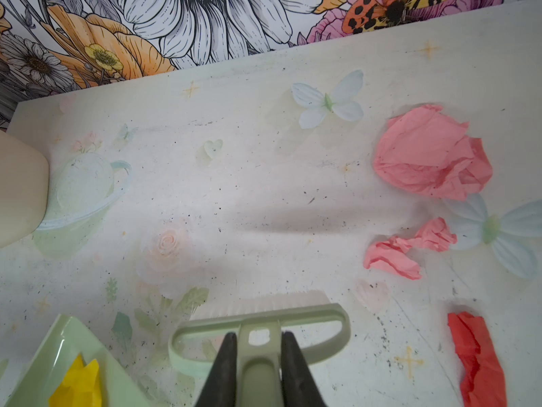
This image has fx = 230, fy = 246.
Length of the straight line joining the point at (20,168) and the brush at (259,314)? (Unit: centimetres)
54.2cm
Find the depth of the brush at (259,314). (Unit: centimetres)
10.3cm
Compute the depth of the point at (411,69) in camera coordinates. (Unit: centimetres)
33.4cm
What's the depth to the point at (485,328)? (Unit: centimetres)
21.8cm
Compute the depth of the point at (30,262) in camera coordinates. (Unit: centimetres)
38.7cm
What is the Euclidean distance between the point at (485,328) and the point at (411,69)? (Unit: centimetres)
30.4cm
what is distance between the point at (107,308) and the point at (30,262)
(Unit: centimetres)
20.9cm
Compute the depth of the point at (20,168) in camera coordinates. (Unit: centimetres)
39.0cm
